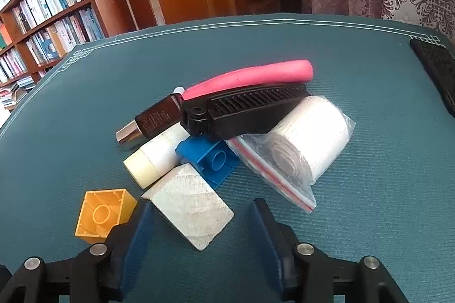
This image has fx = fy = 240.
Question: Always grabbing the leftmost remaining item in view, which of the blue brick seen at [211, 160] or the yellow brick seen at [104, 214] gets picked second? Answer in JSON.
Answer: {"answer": "the blue brick"}

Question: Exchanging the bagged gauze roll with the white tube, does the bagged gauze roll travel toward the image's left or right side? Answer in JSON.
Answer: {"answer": "left"}

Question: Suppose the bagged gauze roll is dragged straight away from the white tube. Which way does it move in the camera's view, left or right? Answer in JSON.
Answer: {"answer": "right"}

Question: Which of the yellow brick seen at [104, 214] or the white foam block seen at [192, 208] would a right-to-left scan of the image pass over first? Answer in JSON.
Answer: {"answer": "the white foam block"}

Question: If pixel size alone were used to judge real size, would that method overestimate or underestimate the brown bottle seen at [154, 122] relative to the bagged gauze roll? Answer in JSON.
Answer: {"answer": "underestimate"}

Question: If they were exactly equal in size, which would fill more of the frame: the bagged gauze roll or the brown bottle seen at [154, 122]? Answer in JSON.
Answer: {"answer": "the bagged gauze roll"}

